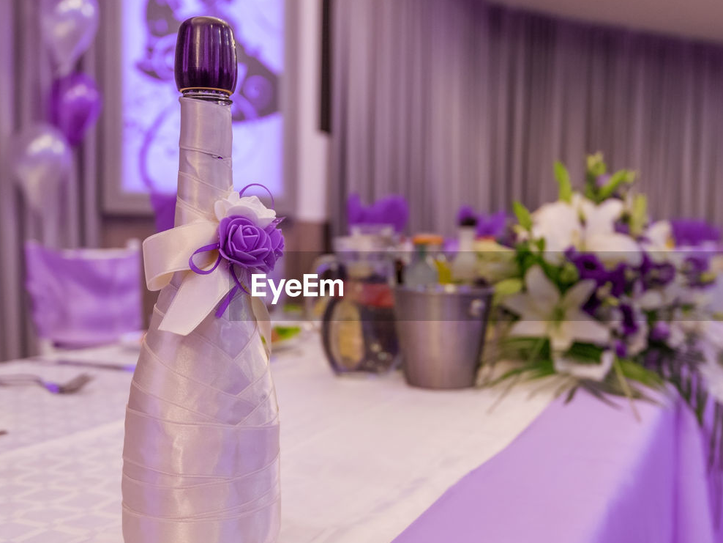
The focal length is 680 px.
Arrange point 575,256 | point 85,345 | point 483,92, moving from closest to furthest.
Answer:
point 575,256
point 85,345
point 483,92

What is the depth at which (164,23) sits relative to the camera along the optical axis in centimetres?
323

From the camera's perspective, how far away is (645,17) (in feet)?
4.19

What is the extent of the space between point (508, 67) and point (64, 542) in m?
6.68

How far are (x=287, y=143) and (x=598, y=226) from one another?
3.19 m

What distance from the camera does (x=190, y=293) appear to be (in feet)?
1.21

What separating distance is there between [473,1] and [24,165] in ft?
14.4

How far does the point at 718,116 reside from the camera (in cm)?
735

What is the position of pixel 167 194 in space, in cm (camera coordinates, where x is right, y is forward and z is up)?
(-12, 43, 5)

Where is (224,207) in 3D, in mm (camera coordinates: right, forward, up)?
(-76, 375, 35)

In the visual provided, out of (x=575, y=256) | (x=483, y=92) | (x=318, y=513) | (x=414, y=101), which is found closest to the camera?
(x=318, y=513)

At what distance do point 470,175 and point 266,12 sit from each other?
9.07ft

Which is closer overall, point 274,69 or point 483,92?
point 274,69

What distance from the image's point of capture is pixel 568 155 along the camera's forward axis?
269 inches

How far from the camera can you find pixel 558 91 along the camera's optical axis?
6.74 m

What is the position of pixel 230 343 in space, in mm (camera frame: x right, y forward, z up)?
(-73, 376, -40)

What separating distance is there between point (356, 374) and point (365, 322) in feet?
0.27

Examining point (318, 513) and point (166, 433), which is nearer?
point (166, 433)

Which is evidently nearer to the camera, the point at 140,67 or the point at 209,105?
the point at 209,105

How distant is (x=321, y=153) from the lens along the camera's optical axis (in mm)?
4407

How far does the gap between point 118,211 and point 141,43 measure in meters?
0.79

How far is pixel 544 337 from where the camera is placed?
3.24 ft

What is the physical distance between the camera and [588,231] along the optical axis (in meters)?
1.02
